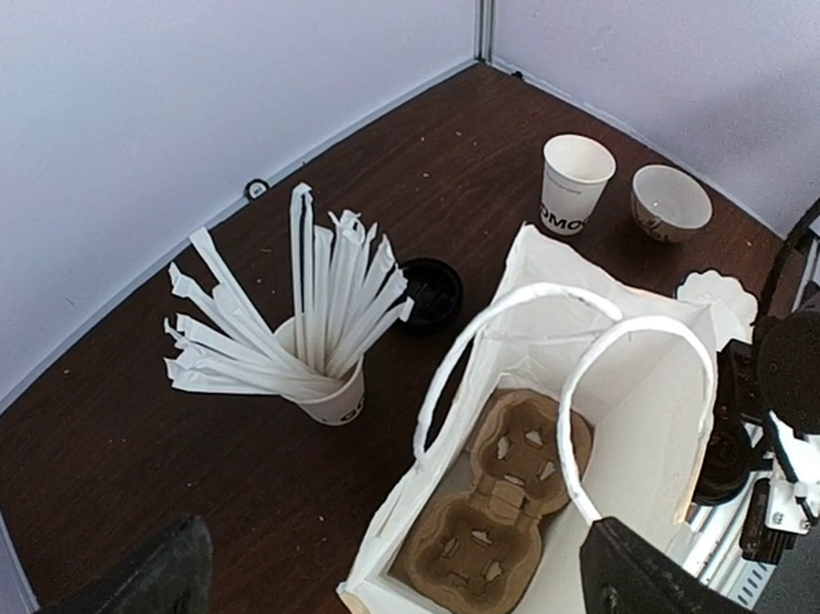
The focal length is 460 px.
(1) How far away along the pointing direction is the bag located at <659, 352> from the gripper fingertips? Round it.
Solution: 0.18 metres
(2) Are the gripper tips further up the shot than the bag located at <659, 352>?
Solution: no
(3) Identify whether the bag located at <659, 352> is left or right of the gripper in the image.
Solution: right
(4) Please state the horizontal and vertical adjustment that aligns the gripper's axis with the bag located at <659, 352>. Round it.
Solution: 0.18 metres to the right and 0.05 metres down
